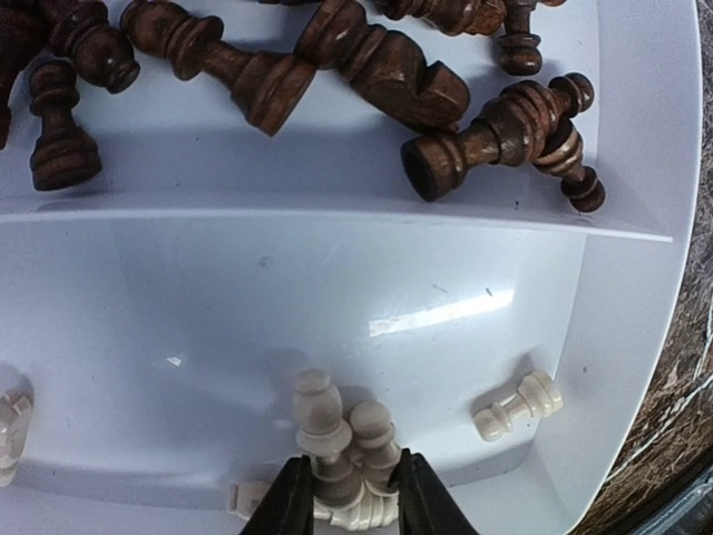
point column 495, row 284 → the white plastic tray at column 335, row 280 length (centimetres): 4
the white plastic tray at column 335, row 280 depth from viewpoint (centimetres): 9
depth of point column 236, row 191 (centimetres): 8
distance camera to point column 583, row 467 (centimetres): 10
